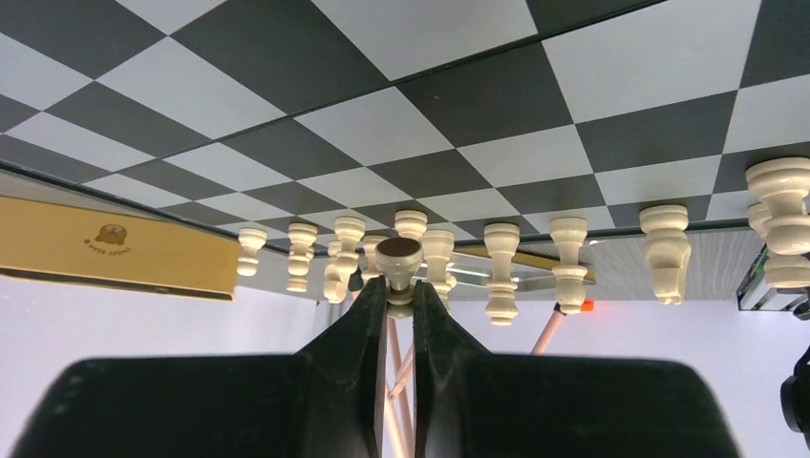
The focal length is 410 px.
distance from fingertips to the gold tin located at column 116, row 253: 0.273 meters
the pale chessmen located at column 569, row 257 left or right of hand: right
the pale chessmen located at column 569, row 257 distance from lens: 0.186 meters
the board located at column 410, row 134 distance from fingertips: 0.054 meters
